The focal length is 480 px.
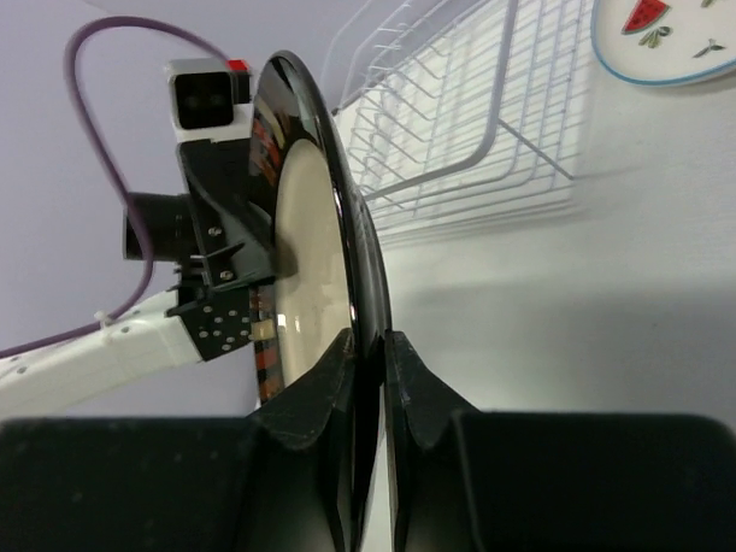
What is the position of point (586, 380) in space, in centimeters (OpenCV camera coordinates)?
(15.4, 7.4, 33.3)

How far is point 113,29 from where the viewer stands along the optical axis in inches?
32.25

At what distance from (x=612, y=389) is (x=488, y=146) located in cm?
18.4

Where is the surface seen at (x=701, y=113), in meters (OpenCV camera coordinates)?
(0.226, -0.110, 0.316)

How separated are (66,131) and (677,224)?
2.852ft

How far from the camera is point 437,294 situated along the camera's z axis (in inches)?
19.99

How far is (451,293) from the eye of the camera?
0.49m

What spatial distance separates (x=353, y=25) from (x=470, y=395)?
54.1 cm

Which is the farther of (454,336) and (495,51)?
(495,51)

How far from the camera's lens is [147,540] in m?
0.03

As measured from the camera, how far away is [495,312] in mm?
428

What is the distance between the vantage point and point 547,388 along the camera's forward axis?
357 millimetres

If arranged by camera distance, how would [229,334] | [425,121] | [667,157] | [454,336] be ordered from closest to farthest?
1. [667,157]
2. [229,334]
3. [454,336]
4. [425,121]

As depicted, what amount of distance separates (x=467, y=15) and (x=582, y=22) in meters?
0.21

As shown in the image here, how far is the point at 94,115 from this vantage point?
798 millimetres

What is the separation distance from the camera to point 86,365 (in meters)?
0.40

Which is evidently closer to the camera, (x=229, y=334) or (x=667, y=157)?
(x=667, y=157)

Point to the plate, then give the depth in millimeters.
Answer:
[308, 259], 235 millimeters
